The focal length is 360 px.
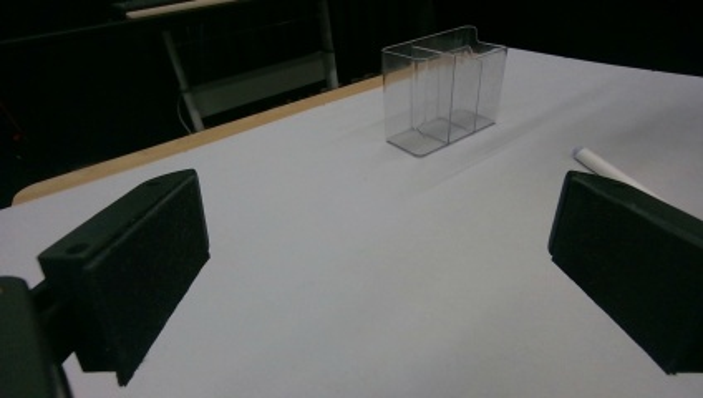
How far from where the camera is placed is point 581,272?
0.082m

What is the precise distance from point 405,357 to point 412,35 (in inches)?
119.46

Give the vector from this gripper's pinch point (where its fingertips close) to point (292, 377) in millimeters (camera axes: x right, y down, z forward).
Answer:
(-43, 98, 89)

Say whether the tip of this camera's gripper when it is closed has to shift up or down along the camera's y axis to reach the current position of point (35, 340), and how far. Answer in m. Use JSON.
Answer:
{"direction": "down", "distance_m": 0.016}

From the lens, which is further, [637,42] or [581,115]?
[637,42]

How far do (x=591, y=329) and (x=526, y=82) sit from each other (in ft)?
1.408

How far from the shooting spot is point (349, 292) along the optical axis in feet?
0.810

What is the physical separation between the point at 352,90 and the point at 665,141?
442 millimetres

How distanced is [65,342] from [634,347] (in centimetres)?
24.7

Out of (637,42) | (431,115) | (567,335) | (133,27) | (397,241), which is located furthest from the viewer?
(133,27)

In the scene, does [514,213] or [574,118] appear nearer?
[514,213]

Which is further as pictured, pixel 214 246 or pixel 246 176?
pixel 246 176

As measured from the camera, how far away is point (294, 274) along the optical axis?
266 mm

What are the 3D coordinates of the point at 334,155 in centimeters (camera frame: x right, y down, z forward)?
(-2.0, -5.1, 41.1)

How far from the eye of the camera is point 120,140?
73.14 inches

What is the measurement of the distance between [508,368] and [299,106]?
0.506 metres

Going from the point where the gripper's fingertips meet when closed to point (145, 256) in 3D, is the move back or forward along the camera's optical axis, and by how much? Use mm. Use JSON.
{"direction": "back", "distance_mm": 43}

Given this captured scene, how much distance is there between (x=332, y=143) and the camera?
435 mm

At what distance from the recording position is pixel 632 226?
69 millimetres

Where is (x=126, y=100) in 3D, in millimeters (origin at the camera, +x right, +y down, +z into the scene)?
(-1122, -494, 1783)

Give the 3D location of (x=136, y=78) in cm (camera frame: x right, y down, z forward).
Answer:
(-105.6, -59.3, 175.6)

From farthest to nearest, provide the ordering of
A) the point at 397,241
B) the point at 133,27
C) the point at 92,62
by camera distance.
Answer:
the point at 92,62 → the point at 133,27 → the point at 397,241

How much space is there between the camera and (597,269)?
0.256 feet

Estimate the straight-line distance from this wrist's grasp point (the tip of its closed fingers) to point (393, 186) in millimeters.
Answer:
238

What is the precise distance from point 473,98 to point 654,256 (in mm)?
345

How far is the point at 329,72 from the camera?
201.4 cm

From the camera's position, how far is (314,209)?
0.329m
